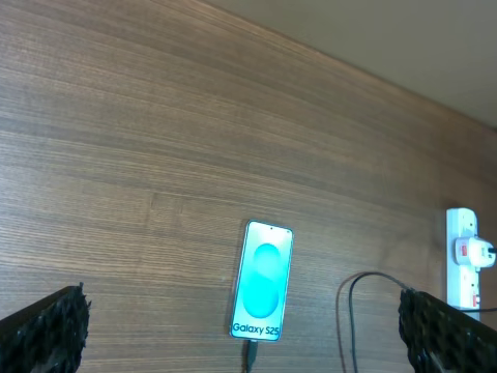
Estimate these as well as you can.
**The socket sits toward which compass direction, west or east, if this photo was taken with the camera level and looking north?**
east

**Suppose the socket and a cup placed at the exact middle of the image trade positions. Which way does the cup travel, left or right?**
right

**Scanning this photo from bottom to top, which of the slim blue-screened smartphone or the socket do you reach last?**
the socket

